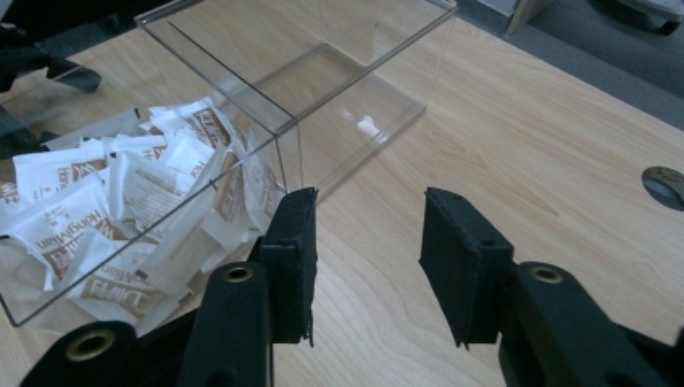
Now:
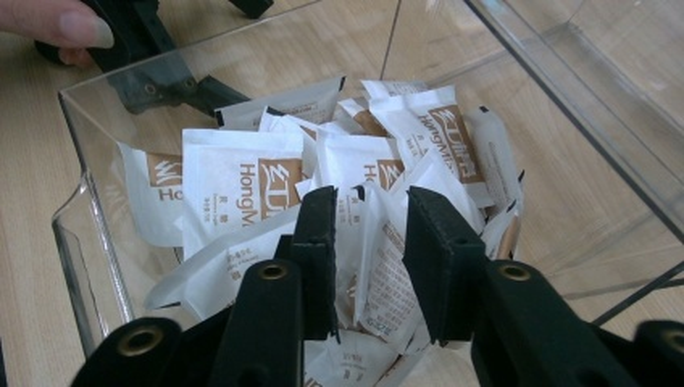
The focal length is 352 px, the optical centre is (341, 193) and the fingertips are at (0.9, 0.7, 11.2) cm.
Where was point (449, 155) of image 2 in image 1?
[203, 134]
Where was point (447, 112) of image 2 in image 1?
[205, 112]
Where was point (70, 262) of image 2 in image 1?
out of view
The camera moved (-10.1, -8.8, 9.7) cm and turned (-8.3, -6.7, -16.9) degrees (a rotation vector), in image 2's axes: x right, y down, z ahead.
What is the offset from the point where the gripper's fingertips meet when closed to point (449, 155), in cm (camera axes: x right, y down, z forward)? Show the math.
Match in image 1: (203, 134)
Lens distortion: small
Without the rotation = (203, 134) rotated by (8.3, 6.7, 16.9) degrees = (274, 51)
Parallax in x = 274 - 449 = -175 px
Pixels from centre = 274 - 341 = -67 px
Depth = (focal length * move right - pixels from centre * move ahead) / parallax = (352 * (-10.1) - (-67) * 9.7) / (-175) = (-3555.2 - (-649.9)) / (-175) = -2905.3 / (-175) = 16.6 cm
Right of the camera = (x - centre x) * depth / focal length = (449 - 341) * 16.6 / 352 = 5.1 cm
Down from the camera = (y - centre y) * depth / focal length = (155 - 193) * 16.6 / 352 = -1.8 cm
From the fingertips = (right, down, depth) - fingertips = (5.1, -1.8, 16.6) - (0.9, 0.7, 11.2) = (4.2, -2.5, 5.4) cm
Is that point where the fingertips would close? no
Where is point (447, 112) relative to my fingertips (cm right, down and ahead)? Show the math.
Match in image 1: (205, 112)
Lens distortion: small
Without the rotation = (205, 112) rotated by (8.3, 6.7, 16.9) degrees = (281, 29)
Parallax in x = 281 - 447 = -166 px
Pixels from centre = 281 - 341 = -60 px
Depth = (focal length * move right - pixels from centre * move ahead) / parallax = (352 * (-10.1) - (-60) * 9.7) / (-166) = (-3555.2 - (-582)) / (-166) = -2973.2 / (-166) = 17.9 cm
Right of the camera = (x - centre x) * depth / focal length = (447 - 341) * 17.9 / 352 = 5.4 cm
Down from the camera = (y - centre y) * depth / focal length = (112 - 193) * 17.9 / 352 = -4.1 cm
From the fingertips = (right, down, depth) - fingertips = (5.4, -4.1, 17.9) - (0.9, 0.7, 11.2) = (4.5, -4.8, 6.7) cm
Is that point where the fingertips would close? no
